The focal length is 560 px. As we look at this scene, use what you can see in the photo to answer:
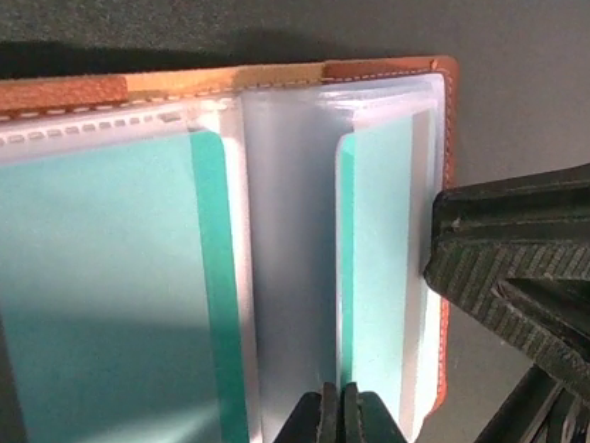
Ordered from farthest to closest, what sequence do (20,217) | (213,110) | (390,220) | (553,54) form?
(553,54), (390,220), (213,110), (20,217)

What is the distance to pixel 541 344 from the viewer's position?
0.124 metres

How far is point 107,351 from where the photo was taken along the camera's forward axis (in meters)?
0.074

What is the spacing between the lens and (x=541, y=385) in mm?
306

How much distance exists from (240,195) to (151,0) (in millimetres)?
31

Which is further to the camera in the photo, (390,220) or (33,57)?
(390,220)

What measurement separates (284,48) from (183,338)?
5.3 cm

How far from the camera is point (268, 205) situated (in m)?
0.092

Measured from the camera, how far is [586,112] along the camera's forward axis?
264 mm

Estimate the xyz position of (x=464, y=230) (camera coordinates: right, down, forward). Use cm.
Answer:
(4.0, 0.2, 12.8)

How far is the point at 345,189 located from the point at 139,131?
0.032 metres

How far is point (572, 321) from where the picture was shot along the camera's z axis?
0.424 feet

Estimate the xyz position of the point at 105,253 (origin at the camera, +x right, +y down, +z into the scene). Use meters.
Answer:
(-0.024, 0.004, 0.072)

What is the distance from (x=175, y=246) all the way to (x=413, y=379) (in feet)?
0.253

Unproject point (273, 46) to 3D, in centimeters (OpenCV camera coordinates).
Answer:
(-0.4, -3.1, 9.8)

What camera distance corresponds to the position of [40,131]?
0.064 metres

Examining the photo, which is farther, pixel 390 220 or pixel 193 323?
pixel 390 220

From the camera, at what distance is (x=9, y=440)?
0.216 ft

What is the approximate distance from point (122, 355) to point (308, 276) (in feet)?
0.103

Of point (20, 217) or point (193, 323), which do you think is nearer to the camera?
point (20, 217)

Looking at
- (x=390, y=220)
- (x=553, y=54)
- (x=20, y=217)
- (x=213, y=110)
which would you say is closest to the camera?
(x=20, y=217)

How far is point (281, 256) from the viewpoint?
0.094 m
